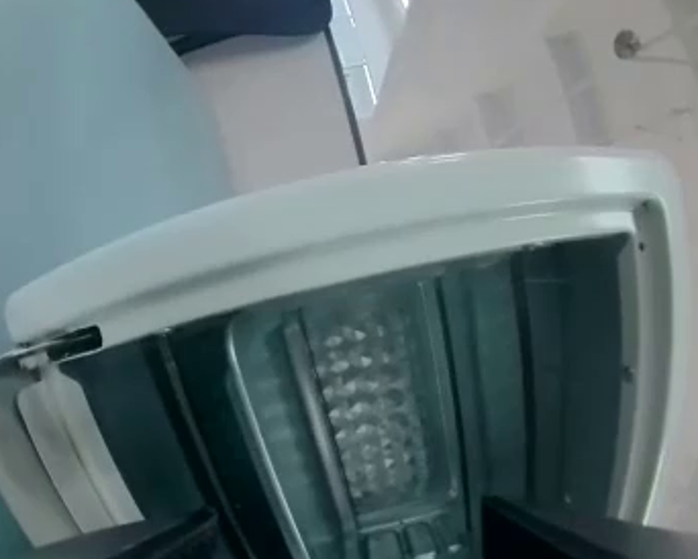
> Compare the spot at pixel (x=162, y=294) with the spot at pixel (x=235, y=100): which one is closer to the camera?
The spot at pixel (x=162, y=294).
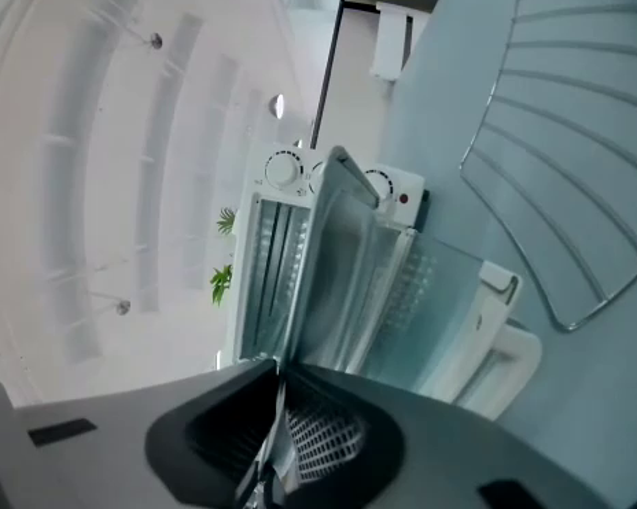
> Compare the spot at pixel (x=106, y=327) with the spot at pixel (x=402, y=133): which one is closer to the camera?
The spot at pixel (x=402, y=133).
